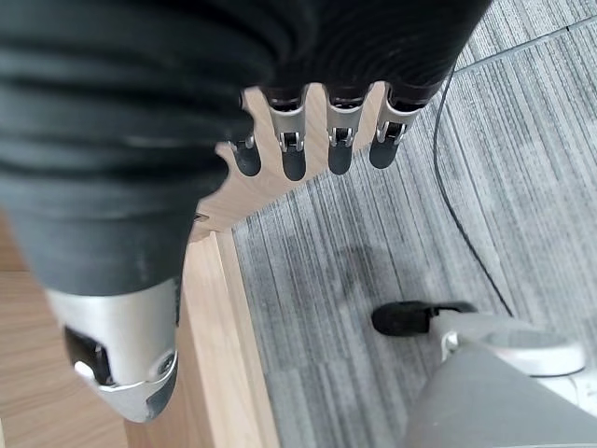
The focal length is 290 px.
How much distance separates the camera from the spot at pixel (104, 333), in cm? 7.4 centimeters
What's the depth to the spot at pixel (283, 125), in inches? 5.9 inches
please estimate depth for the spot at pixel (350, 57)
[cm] 6.8 centimeters
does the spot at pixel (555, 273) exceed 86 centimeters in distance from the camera No
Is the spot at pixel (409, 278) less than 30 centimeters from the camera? No
